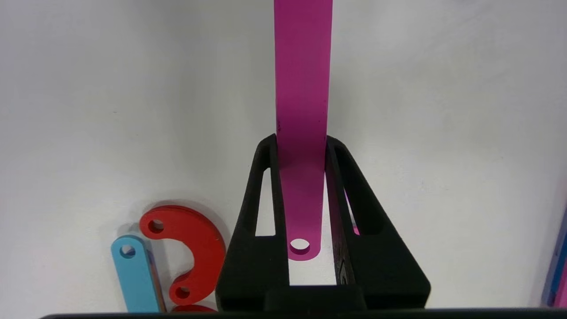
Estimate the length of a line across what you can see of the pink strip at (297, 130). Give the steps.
Physical size ≈ 1.9 cm
Endpoints: (276, 130), (326, 130)
Size in pixels = 326 - 276 = 50 px
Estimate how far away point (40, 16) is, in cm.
15.9
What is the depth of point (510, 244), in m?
0.207
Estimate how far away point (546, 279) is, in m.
0.216
